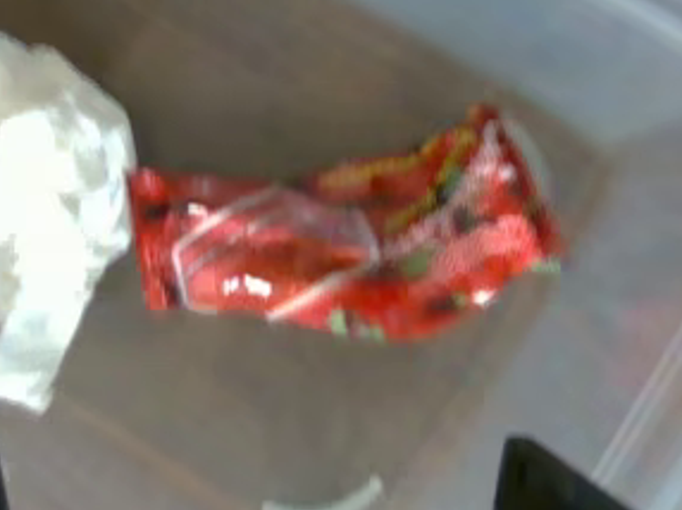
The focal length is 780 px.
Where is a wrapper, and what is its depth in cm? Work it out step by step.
Position in the image: (375, 249)
Opposite edges: (144, 279), (544, 203)
Apparent size = √((544 − 144)² + (279 − 203)²) = 407 px
True size ≈ 11.6 cm
Distance from the camera = focal length × true size / apparent size = 780 × 11.6 / 407 = 22.2 cm
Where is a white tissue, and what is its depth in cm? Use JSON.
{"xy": [3, 191], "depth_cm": 20.6}
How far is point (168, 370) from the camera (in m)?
0.250
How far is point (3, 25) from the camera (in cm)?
25.6
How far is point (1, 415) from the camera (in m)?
0.256
